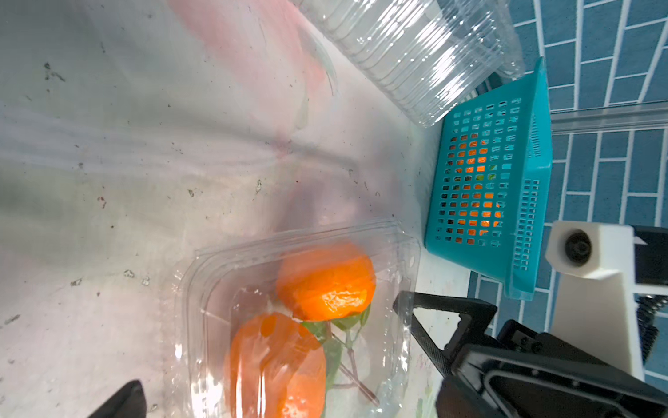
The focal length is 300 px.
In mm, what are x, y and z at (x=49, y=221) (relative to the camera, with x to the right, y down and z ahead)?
(-114, 5, 104)

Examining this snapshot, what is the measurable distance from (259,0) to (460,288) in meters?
0.604

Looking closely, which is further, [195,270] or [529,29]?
[529,29]

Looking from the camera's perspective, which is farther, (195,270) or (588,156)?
(588,156)

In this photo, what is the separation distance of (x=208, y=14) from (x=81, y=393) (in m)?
0.184

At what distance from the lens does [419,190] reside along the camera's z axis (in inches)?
16.27

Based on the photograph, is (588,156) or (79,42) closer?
(79,42)

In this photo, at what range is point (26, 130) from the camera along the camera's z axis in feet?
0.319

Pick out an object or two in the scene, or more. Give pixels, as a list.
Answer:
- clamshell (208, 287)

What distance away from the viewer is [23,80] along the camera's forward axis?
3.77 inches

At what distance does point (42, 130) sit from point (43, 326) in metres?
0.073

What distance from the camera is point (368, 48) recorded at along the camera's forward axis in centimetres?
28.3

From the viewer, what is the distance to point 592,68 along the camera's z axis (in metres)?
0.547

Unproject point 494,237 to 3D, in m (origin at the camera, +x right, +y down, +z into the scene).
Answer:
(0.179, 0.031, 0.372)

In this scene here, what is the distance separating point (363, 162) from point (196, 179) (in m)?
0.173

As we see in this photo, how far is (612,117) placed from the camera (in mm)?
647

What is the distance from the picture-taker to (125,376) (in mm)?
132

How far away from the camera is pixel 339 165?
10.34 inches
